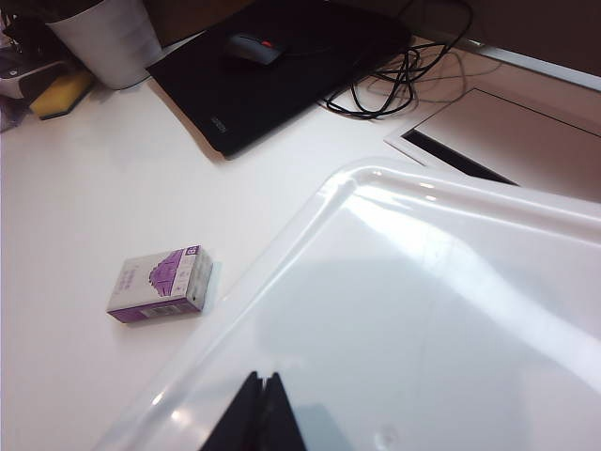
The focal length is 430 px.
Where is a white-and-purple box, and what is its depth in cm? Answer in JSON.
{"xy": [161, 284], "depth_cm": 34.5}
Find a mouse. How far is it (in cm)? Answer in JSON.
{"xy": [242, 46], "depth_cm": 57.3}
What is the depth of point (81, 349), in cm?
36.6
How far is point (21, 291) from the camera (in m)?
0.449
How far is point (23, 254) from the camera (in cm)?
49.6
